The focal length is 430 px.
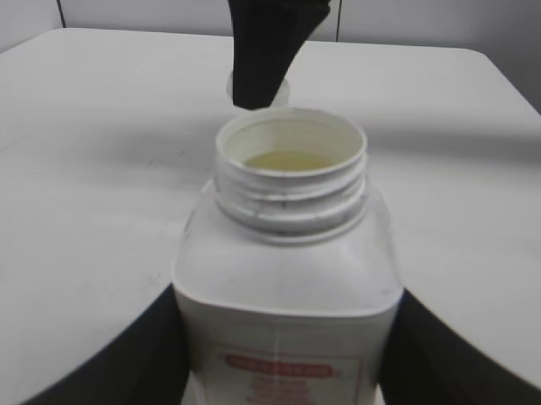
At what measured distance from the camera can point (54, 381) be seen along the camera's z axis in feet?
0.612

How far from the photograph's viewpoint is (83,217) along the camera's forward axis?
0.904 feet

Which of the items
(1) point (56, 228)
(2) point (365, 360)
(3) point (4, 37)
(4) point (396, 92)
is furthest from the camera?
(3) point (4, 37)

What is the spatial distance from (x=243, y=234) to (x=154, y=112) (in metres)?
0.328

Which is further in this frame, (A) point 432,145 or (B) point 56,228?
(A) point 432,145

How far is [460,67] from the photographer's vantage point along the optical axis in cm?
51.8

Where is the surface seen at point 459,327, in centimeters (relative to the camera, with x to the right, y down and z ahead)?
(9.1, 6.0, 21.1)

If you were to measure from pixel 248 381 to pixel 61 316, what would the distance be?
14.4cm

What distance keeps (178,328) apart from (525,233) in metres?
0.247

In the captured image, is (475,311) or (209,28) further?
(209,28)

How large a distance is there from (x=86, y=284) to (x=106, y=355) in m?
0.161

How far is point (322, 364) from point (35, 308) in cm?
17.4

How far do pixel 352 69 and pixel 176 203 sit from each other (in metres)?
0.311

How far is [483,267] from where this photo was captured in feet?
0.804

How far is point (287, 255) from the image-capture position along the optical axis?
0.318 ft

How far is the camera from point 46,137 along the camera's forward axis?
35.7 cm

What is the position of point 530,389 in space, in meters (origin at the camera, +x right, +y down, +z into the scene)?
(0.042, 0.031, 0.071)

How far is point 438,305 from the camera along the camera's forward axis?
22.2 centimetres

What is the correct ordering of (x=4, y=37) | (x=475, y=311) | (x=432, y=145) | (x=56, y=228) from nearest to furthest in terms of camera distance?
(x=475, y=311) < (x=56, y=228) < (x=432, y=145) < (x=4, y=37)

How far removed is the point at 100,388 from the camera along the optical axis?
0.073m

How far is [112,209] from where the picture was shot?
28.3 centimetres

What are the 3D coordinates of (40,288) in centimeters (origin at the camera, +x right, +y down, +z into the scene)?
(-11.9, 4.5, 22.8)

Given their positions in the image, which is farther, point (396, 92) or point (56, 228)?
point (396, 92)
